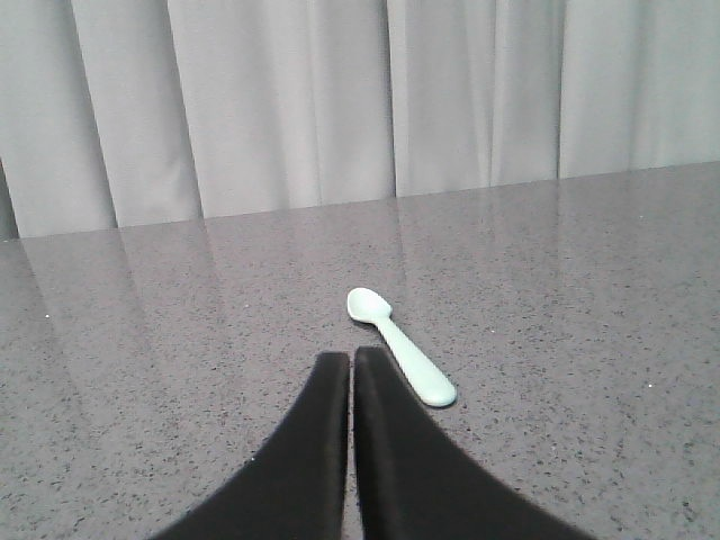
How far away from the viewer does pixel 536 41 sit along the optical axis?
28.83 inches

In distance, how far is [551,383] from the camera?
335 millimetres

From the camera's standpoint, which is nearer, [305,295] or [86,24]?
[305,295]

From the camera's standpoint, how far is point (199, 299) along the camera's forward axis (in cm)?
51.2

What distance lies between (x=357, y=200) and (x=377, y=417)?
2.312 feet

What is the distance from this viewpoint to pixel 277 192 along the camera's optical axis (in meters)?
0.790

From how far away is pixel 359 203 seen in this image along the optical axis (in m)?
0.778

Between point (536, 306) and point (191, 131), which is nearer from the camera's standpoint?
point (536, 306)

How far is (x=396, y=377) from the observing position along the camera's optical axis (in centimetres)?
10.4

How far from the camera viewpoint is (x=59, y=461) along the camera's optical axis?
31.5cm

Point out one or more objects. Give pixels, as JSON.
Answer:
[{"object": "spoon", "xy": [399, 360]}]

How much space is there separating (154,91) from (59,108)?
126 millimetres

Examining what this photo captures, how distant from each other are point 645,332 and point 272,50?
0.560 meters

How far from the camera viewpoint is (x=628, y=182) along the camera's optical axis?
72.9 cm

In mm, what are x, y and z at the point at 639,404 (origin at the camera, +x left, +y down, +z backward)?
(-160, 86, -308)

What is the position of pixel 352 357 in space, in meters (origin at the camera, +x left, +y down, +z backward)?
(-0.004, 0.071, -0.363)

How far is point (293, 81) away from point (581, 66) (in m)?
0.377

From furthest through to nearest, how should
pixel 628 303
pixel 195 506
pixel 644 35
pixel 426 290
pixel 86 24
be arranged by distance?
pixel 644 35
pixel 86 24
pixel 426 290
pixel 628 303
pixel 195 506
